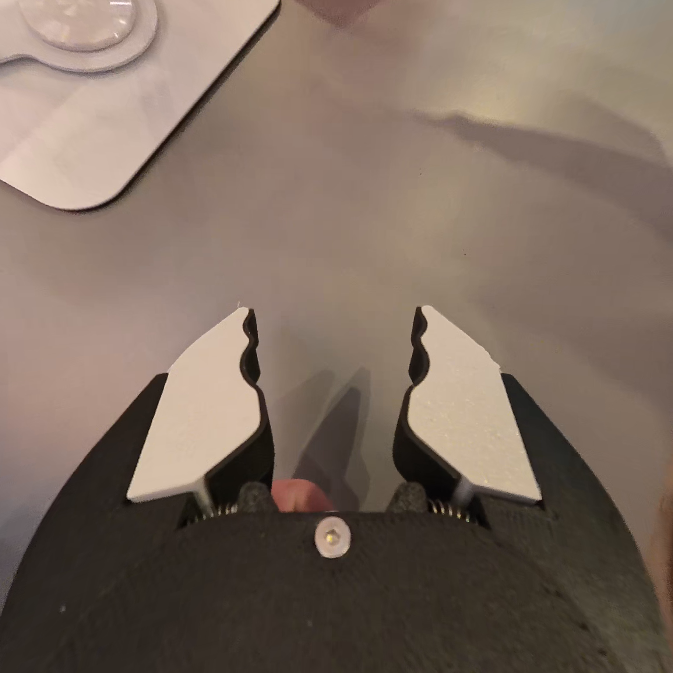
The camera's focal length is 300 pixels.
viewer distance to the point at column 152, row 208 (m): 0.171
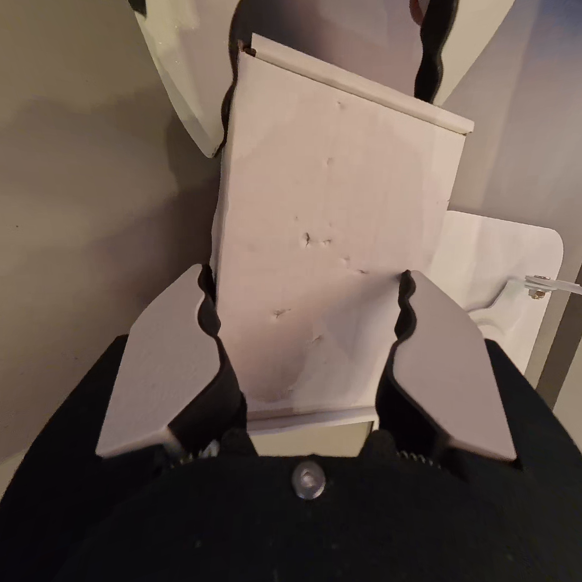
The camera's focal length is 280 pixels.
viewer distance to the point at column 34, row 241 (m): 0.136
